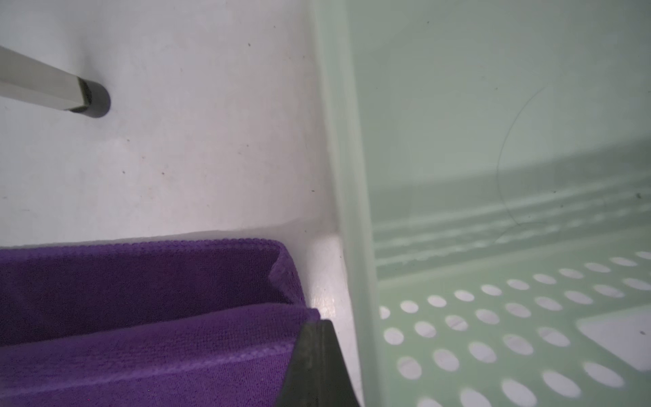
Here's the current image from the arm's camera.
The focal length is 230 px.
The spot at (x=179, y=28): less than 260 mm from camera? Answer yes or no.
yes

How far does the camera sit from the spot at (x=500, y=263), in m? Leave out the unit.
0.138

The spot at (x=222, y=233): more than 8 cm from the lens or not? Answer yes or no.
yes

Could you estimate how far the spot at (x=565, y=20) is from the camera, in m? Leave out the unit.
0.118

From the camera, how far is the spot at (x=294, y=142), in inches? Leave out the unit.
4.8

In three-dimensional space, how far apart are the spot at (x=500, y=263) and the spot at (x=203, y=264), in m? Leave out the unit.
0.173

